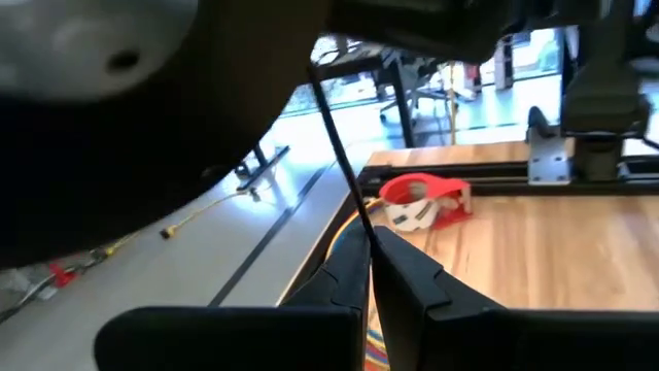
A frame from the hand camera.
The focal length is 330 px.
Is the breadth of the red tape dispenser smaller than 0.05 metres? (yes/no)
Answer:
no
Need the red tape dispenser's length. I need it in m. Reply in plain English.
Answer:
Maybe 0.123 metres.
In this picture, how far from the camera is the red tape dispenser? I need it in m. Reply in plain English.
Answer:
Roughly 0.485 metres.
